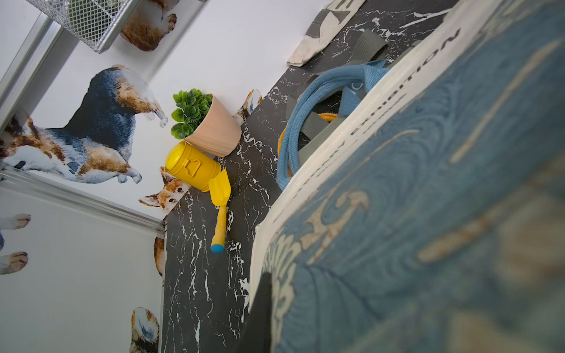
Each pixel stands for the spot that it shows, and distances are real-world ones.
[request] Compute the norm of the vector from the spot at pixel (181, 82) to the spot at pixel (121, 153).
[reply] 24.8 cm
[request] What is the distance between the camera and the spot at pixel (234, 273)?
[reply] 35.4 cm
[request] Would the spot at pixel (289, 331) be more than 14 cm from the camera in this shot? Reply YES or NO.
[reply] NO
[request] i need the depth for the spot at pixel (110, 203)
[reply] 59.3 cm
